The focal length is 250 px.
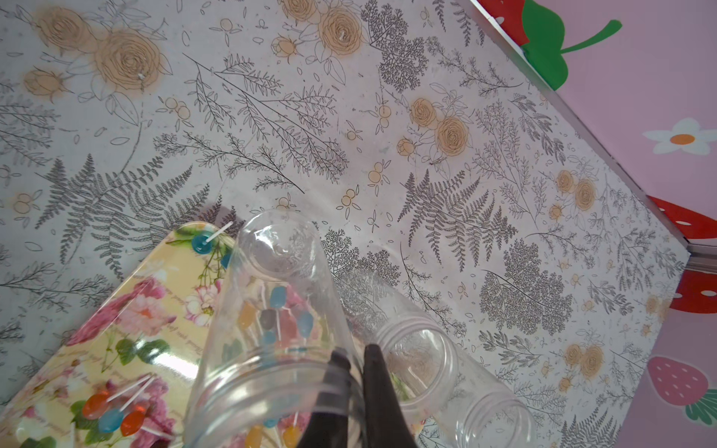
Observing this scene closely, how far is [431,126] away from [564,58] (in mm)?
187

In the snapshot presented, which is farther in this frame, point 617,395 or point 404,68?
point 617,395

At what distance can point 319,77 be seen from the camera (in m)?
0.234

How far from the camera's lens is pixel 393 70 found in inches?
10.00

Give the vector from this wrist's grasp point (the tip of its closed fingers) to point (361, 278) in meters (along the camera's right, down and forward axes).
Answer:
(0.007, 0.005, 0.159)

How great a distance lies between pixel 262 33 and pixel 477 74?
0.748ft

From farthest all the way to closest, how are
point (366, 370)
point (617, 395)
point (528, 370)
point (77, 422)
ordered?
point (617, 395) → point (528, 370) → point (77, 422) → point (366, 370)

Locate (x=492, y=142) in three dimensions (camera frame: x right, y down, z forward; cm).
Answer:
(16.1, -8.4, 29.2)

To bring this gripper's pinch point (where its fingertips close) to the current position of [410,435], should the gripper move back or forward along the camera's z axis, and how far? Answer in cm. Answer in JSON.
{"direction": "back", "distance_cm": 3.7}

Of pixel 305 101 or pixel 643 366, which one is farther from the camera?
pixel 643 366

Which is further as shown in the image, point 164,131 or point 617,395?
point 617,395

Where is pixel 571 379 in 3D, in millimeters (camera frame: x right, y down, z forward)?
(303, 207, 349)

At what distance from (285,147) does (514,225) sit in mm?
279

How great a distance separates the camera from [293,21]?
8.87 inches

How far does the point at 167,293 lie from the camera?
0.205 meters

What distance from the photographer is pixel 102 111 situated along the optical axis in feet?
0.625

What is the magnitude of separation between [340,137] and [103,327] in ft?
0.789

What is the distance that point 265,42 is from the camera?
0.220 metres

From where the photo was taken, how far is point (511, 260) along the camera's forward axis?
30.7 centimetres

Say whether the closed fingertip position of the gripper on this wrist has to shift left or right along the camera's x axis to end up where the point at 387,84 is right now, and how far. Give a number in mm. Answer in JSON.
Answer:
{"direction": "right", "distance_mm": 32}

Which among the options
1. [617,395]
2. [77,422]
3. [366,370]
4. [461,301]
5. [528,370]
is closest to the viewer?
[366,370]

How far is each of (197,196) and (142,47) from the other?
0.372ft

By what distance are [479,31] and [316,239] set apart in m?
0.281

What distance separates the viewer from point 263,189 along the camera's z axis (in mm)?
225

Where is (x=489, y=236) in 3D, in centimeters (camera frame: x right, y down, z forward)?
(16.0, 1.9, 29.6)

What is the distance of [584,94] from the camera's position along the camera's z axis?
31.6cm

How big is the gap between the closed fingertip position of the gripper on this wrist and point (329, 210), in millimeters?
161
